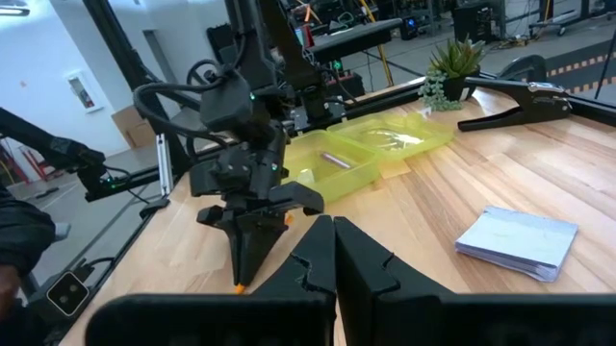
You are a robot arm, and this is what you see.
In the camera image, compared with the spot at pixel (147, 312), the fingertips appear higher.
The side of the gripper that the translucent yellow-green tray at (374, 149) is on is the right.
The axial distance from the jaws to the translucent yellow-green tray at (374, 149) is 14.1 inches.
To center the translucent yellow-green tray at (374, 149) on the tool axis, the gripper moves 3.7 inches right and 2.9 inches down.
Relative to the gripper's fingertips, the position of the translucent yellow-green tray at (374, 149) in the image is higher.
